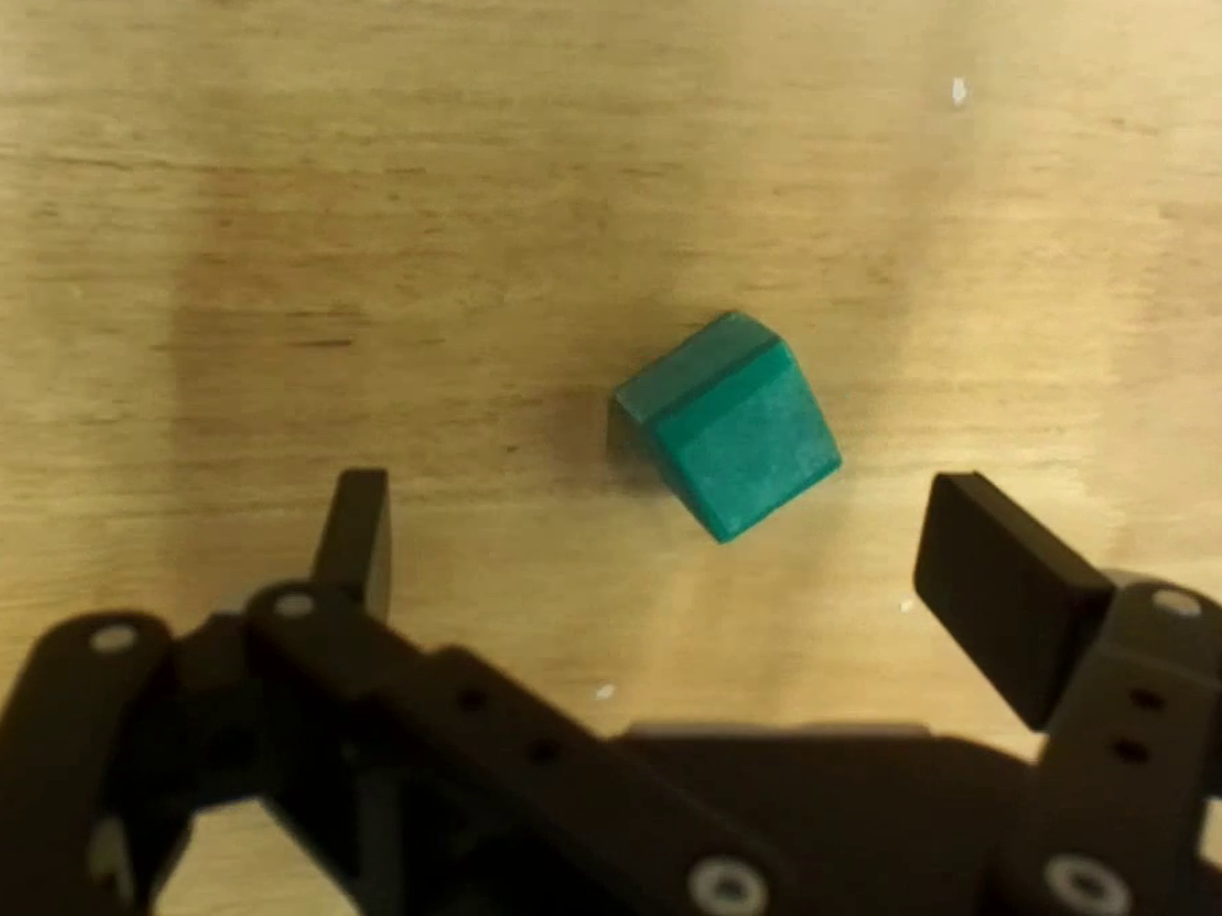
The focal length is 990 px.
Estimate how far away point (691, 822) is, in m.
0.073
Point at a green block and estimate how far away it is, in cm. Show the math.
Location: (748, 443)
Endpoints: (671, 351), (777, 509)
Size in the image = sqrt((777 - 671)^2 + (509 - 351)^2) = 190 px
Physical size: about 4.0 cm
Depth = focal length * physical size / size in the image = 990 * 4.0 / 190 = 20.8 cm
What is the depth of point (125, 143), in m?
0.179
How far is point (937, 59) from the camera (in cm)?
20.5
